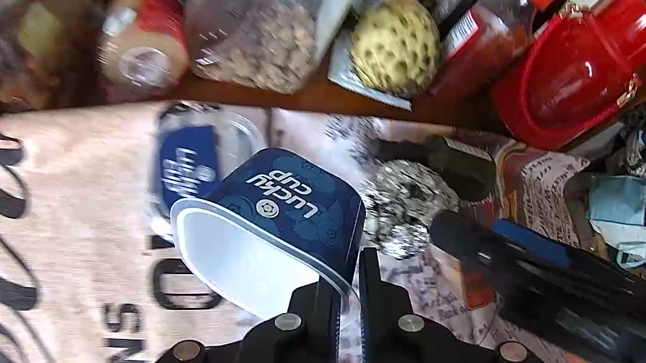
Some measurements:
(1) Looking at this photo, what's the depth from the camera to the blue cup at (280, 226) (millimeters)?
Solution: About 100 mm
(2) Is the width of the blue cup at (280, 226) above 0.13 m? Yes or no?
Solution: No
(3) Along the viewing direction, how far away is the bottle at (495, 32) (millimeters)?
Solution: About 224 mm
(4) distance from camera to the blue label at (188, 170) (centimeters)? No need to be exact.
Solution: About 16 cm
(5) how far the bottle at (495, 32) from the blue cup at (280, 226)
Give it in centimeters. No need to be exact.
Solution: About 22 cm
